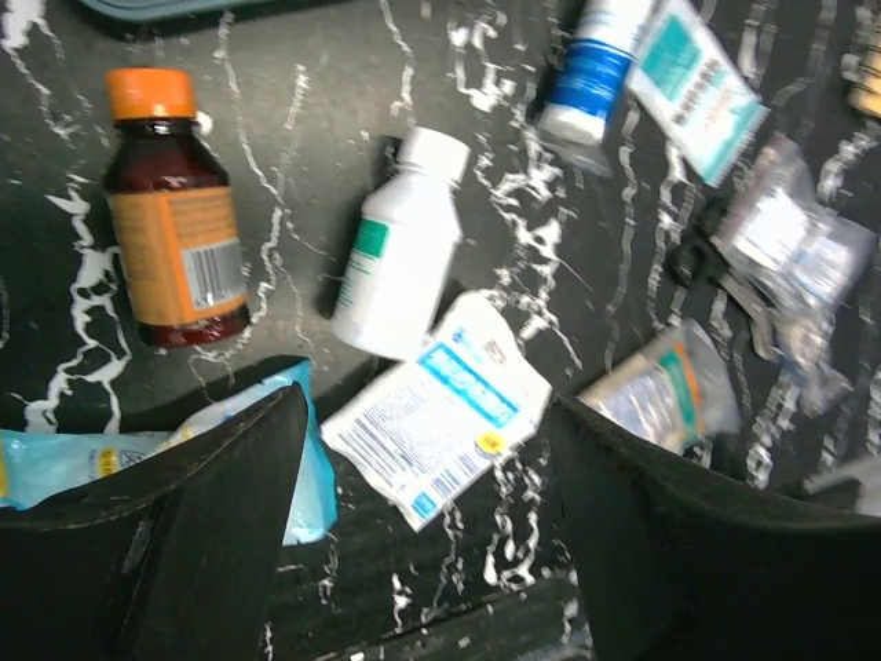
Question: how long the white bottle at 408,240 in real life
[meters] Number only.
Answer: 0.098

Question: What would you say the width of the amber jar is? [meters] Number only.
Answer: 0.041

Question: Report the depth value at the amber jar. [meters] Number only.
Answer: 0.188

Question: Width of the white bottle at 408,240 please. [meters] Number only.
Answer: 0.043

